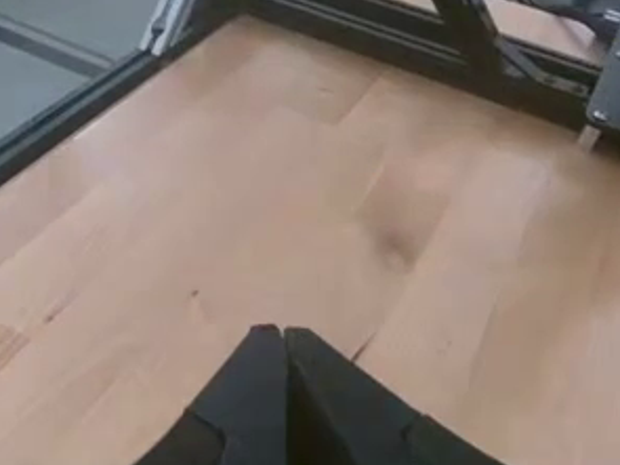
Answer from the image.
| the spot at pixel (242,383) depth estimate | 8.3 cm. |
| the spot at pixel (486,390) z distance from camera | 34.3 cm. |
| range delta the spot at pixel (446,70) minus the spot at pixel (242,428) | 47.9 cm. |
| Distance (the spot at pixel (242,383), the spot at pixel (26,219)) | 33.0 cm. |
